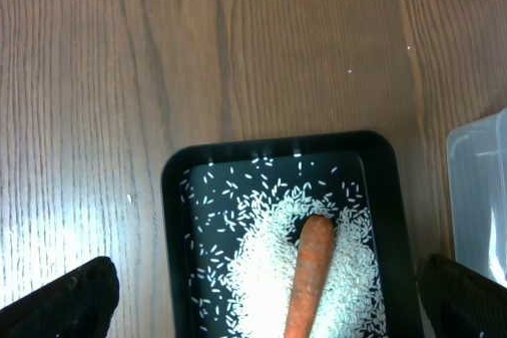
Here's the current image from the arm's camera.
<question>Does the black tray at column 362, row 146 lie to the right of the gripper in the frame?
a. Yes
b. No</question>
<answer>a</answer>
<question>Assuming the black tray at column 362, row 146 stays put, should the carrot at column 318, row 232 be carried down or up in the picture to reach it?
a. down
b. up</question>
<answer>b</answer>
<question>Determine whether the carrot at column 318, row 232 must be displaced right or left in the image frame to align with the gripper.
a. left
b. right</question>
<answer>a</answer>
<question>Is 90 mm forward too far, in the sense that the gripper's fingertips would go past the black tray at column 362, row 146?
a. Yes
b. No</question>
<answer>b</answer>
